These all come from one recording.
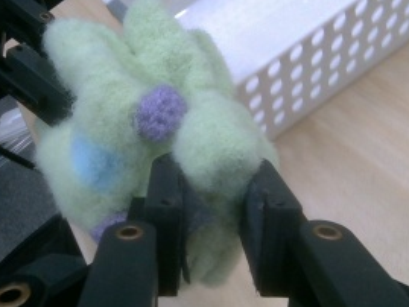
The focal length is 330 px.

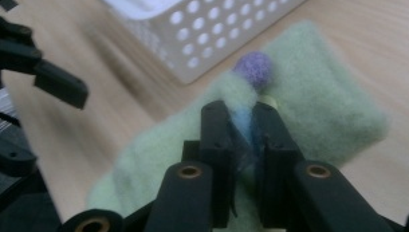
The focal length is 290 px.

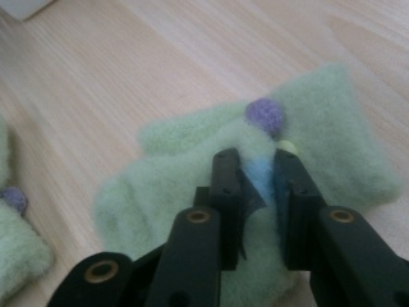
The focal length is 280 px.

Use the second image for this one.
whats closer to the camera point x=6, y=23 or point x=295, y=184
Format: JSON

{"answer": "point x=295, y=184"}

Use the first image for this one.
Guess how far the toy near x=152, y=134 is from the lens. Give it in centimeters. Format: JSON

{"answer_cm": 8.7}

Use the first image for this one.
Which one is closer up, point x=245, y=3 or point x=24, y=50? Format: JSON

{"answer": "point x=24, y=50"}

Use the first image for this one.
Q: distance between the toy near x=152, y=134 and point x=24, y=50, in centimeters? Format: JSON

{"answer_cm": 8.7}

